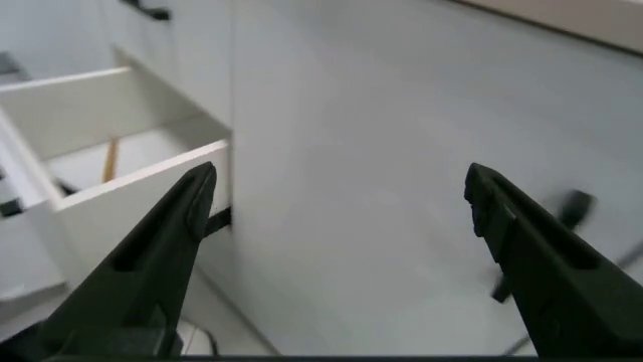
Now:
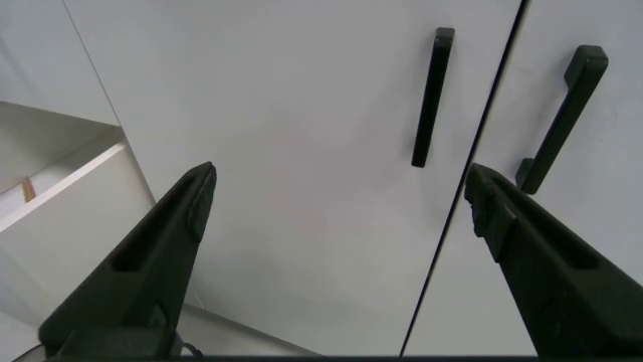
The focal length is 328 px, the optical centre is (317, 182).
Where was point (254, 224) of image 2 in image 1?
[311, 259]
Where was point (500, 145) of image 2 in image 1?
hidden
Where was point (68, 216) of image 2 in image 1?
[163, 189]
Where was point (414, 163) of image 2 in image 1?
[495, 293]
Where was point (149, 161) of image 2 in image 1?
[242, 165]
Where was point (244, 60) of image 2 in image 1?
[366, 128]
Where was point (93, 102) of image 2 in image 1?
[219, 100]
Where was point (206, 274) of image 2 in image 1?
[248, 274]
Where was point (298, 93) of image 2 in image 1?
[405, 176]
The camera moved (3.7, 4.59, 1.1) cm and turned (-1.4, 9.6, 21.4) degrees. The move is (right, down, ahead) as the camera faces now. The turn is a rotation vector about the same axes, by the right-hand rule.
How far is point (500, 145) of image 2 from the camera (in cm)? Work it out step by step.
Same point in image 1: hidden, so can't triangulate
Depth by eye: about 24.8 cm
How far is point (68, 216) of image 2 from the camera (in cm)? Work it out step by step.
Same point in image 1: (163, 189)
Lens distortion: small
Corrected for the turn = (163, 189) rotated by (1.4, -9.6, -21.4) degrees = (105, 253)
Disparity in x = 105 - 68 = 37 px
Pixels from centre = 105 - 317 = -212 px
Depth = (focal length * move right - pixels from centre * move ahead) / disparity = (328 * 3.7 - (-212) * 1.1) / 37 = (1213.6 - (-233.2)) / 37 = 1446.8 / 37 = 39.1 cm
